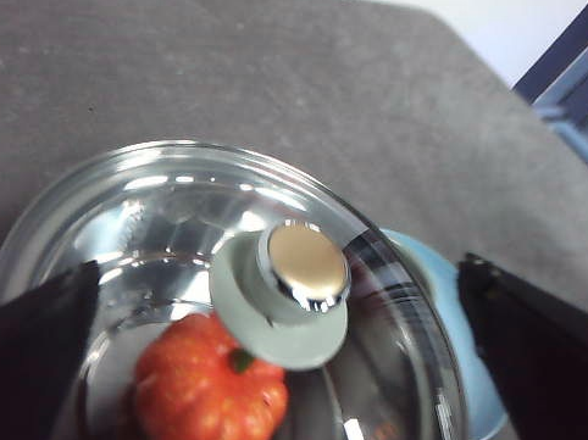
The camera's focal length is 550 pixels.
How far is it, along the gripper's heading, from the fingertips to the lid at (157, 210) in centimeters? 18.4
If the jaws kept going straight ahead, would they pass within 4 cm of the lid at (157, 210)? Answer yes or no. No
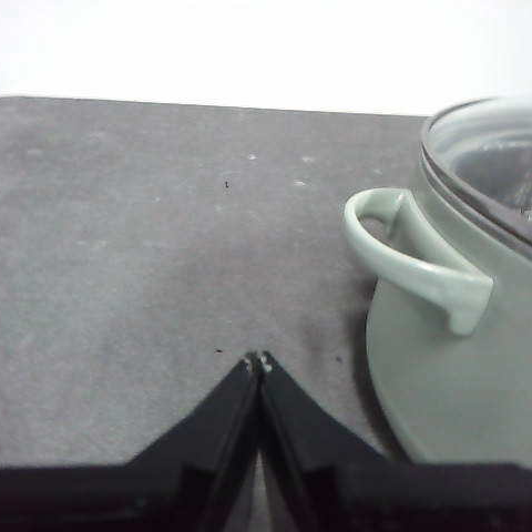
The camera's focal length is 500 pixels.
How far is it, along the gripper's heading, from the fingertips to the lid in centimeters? 17.9
